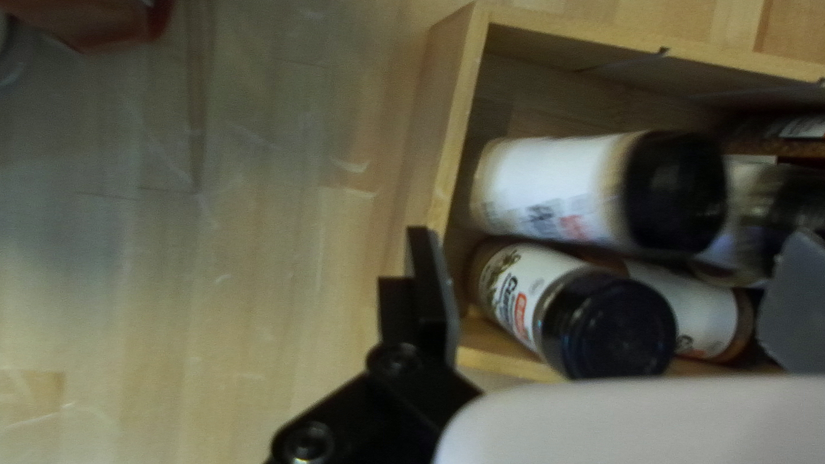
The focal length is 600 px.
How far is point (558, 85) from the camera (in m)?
0.304
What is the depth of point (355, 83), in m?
0.295
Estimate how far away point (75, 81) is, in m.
0.272
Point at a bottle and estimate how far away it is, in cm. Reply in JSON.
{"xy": [621, 192], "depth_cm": 21.4}
